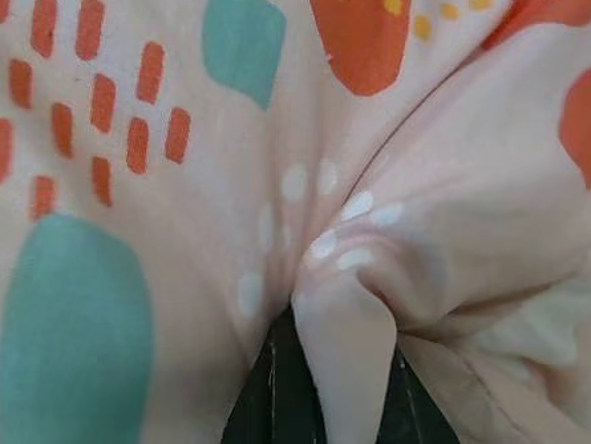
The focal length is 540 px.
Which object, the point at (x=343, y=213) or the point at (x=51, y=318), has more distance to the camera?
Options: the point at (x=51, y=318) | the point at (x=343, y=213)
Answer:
the point at (x=343, y=213)
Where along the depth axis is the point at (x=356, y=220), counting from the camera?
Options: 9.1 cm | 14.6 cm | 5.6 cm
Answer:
9.1 cm
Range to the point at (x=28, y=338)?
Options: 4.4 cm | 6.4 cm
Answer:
6.4 cm
